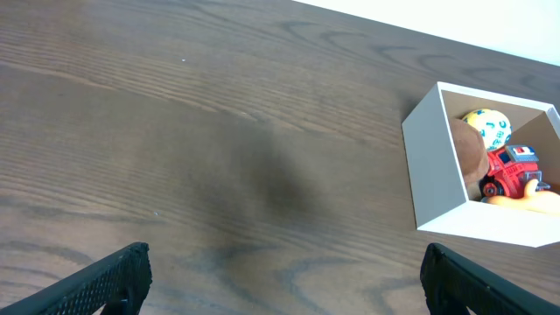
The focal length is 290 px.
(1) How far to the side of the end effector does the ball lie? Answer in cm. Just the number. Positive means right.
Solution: 29.0
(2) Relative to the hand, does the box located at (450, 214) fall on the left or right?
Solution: right
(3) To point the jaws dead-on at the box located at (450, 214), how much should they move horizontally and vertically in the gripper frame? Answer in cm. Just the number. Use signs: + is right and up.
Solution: [20.2, -14.0]
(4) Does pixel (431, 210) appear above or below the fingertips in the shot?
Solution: above
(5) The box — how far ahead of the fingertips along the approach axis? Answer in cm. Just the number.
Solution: 20.7
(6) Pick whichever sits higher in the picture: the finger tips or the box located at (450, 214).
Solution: the box located at (450, 214)
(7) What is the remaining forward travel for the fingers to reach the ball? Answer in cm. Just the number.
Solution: 31.1
